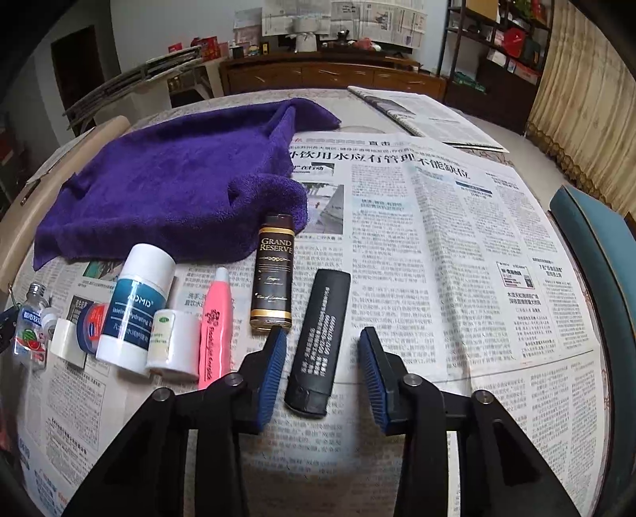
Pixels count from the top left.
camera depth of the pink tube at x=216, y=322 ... 0.120 m
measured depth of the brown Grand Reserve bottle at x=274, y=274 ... 0.136 m
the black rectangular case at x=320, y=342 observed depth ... 0.116 m
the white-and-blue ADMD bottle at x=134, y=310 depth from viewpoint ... 0.101 m
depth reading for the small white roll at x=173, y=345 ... 0.097 m
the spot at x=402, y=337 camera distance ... 0.128 m
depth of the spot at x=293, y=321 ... 0.134 m
